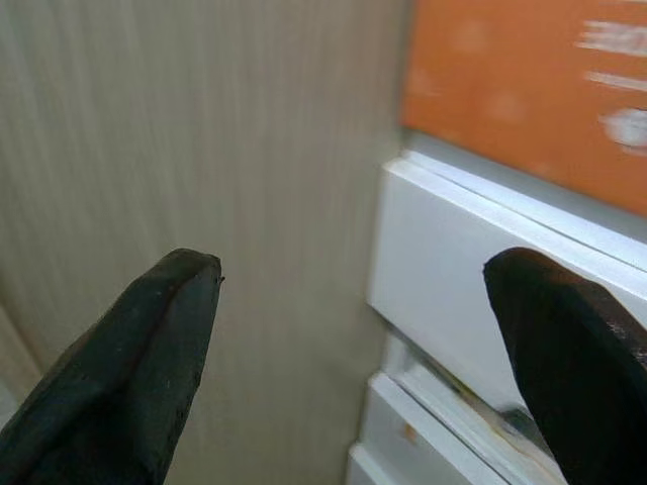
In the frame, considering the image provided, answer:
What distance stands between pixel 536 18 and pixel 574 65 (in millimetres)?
30

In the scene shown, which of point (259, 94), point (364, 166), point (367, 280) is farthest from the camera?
point (367, 280)

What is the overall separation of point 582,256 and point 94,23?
0.841 feet

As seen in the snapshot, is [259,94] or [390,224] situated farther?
[390,224]

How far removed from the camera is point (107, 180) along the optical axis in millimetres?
180

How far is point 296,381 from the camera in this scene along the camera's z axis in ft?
1.197

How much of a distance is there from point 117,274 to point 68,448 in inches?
6.60

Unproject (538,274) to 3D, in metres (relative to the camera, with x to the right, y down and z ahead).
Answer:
(0.043, 0.007, 0.081)

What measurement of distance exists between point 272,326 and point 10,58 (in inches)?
8.69

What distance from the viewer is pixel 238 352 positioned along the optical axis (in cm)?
29.3

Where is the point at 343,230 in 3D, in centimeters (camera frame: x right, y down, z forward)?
(1.5, -0.5, 30.8)

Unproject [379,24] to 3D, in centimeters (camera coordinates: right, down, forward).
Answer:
(3.3, -12.5, 23.8)

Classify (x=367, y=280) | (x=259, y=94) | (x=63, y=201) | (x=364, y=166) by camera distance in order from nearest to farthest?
1. (x=63, y=201)
2. (x=259, y=94)
3. (x=364, y=166)
4. (x=367, y=280)

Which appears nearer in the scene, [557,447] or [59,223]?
[557,447]

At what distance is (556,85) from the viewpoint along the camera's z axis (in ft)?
0.680

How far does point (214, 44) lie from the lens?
0.184m

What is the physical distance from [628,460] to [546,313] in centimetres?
2.5

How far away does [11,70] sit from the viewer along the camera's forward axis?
143 mm

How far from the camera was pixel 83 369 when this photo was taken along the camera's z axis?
5.7 centimetres

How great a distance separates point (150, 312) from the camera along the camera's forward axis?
66 mm

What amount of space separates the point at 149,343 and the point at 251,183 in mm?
177

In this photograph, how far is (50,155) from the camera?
0.161 m

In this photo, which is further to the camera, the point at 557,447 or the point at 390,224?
the point at 390,224
